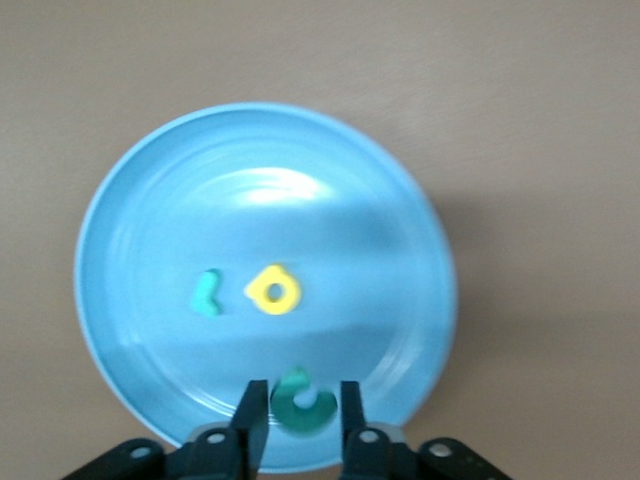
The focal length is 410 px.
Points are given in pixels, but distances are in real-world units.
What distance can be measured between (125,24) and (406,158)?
0.538 ft

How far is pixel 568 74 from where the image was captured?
0.660 ft

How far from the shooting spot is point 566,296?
0.716ft

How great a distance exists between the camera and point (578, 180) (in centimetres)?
20.8

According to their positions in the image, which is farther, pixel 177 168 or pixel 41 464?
pixel 41 464

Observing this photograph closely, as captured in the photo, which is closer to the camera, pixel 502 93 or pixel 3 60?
pixel 502 93

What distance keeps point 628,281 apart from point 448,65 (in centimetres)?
14.8

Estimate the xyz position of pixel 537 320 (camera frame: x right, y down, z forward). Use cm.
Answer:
(11.9, 4.4, 22.2)

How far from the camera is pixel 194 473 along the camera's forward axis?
0.313 feet

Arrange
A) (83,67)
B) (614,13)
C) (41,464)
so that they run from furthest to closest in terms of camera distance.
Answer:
(41,464) > (83,67) > (614,13)

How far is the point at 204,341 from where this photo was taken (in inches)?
9.29

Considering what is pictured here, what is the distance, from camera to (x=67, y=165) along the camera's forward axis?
236 mm

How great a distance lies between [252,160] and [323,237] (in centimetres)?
5.5

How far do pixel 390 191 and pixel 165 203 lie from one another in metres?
0.12

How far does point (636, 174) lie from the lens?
20.5cm

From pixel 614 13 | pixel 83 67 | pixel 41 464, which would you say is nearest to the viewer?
pixel 614 13

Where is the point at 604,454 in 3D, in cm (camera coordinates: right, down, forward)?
(16.4, 12.4, 23.0)

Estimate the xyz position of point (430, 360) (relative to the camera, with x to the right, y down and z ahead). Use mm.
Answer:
(57, 62, 210)

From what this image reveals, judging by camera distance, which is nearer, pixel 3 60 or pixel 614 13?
pixel 614 13

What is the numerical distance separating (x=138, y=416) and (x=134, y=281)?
76 millimetres

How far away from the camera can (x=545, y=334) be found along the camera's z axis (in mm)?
223

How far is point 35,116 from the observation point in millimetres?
234

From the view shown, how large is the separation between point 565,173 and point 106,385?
0.958 ft
